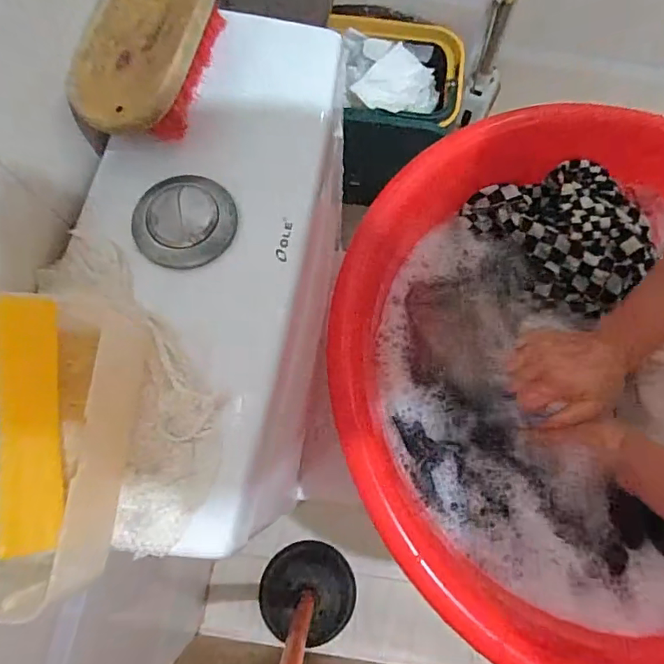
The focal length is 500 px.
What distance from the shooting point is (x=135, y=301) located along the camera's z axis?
0.278 m

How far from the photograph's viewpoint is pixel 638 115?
483mm

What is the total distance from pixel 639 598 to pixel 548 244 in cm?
33.8

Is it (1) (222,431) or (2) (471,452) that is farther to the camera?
(2) (471,452)

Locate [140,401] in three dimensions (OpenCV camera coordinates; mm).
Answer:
(-98, 35, 266)

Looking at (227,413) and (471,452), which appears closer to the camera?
(227,413)

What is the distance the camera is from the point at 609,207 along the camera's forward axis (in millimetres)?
493

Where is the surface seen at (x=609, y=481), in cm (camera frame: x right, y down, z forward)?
(26.4, 14.1, 46.8)

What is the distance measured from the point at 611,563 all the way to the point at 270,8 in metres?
0.572

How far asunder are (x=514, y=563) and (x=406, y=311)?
0.247 metres

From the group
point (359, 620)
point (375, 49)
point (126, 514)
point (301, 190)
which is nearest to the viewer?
point (126, 514)

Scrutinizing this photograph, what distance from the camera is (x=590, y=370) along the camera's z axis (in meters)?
0.459

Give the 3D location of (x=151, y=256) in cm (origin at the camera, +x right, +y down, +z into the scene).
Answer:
(-10.0, -4.2, 28.1)

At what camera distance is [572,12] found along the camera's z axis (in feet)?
2.664

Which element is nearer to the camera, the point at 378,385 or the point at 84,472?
the point at 84,472

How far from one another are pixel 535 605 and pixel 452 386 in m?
0.197

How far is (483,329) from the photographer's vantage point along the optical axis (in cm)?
51.5

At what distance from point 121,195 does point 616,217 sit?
17.97 inches

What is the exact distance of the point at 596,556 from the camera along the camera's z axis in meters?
0.448

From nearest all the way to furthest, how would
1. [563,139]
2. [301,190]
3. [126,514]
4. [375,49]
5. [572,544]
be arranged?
[126,514], [301,190], [572,544], [563,139], [375,49]

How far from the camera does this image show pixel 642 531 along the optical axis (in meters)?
0.455

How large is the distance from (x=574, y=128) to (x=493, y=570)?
1.421 ft

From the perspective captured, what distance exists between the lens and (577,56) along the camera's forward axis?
89.2 cm
